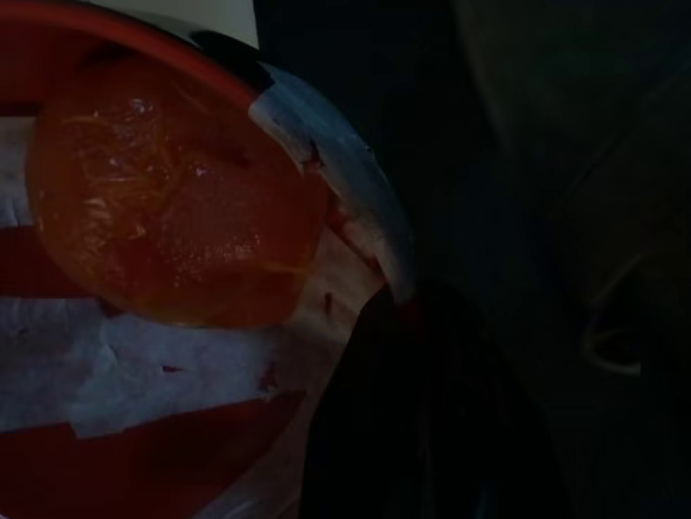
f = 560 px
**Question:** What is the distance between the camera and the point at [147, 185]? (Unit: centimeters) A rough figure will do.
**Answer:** Estimated at 12cm.

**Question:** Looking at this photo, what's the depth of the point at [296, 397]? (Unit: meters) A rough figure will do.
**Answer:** About 0.14m.

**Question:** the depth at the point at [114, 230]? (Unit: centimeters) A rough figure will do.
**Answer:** Looks like 13cm.

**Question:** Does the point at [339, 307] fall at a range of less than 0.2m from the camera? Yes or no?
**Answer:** yes

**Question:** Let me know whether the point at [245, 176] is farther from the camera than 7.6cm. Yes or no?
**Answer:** yes

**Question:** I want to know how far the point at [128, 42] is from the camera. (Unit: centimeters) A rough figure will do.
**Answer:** 7cm from the camera.

